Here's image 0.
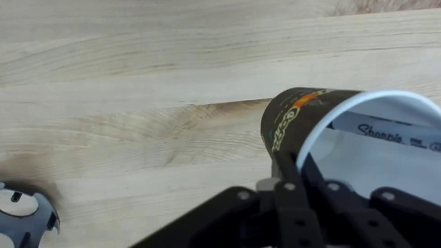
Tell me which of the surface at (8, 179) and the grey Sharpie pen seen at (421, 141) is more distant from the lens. the surface at (8, 179)
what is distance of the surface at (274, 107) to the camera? about 8.8 in
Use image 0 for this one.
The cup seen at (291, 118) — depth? about 7.1 in
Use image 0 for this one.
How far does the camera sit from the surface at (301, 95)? about 7.9 in
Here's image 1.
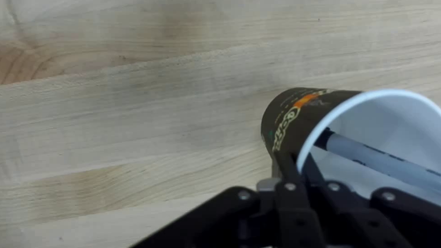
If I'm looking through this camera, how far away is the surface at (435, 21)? about 10.9 in
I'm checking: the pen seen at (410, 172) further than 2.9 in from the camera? yep
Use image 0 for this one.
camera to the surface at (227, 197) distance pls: about 4.6 in
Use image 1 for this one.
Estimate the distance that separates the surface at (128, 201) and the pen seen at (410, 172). about 9.4 in
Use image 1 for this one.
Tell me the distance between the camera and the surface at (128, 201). about 12.2 in
